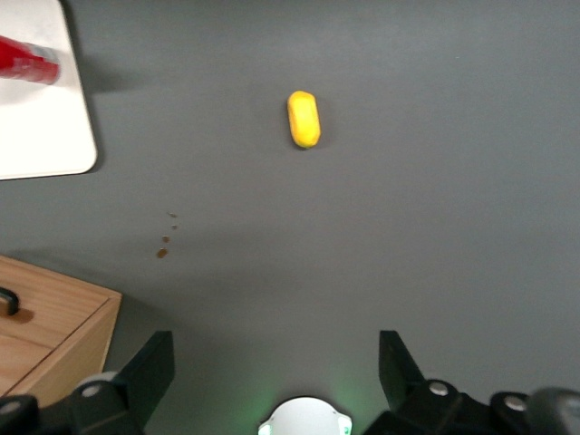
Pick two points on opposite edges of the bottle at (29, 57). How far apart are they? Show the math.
Actual size ≈ 5.1 cm
Opposite edges: (26, 81), (32, 44)
Size in the image = √((32 - 26)² + (81 - 44)²) = 37 px
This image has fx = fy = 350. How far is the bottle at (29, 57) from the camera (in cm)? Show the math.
Depth = focal length × actual size / size in the image = 350 × 5.1 / 37 = 48.2 cm
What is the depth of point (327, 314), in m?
0.648
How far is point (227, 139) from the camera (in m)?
0.557
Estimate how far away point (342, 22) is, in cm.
51.4
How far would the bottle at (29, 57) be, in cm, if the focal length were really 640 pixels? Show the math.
Depth = focal length × actual size / size in the image = 640 × 5.1 / 37 = 88.2 cm
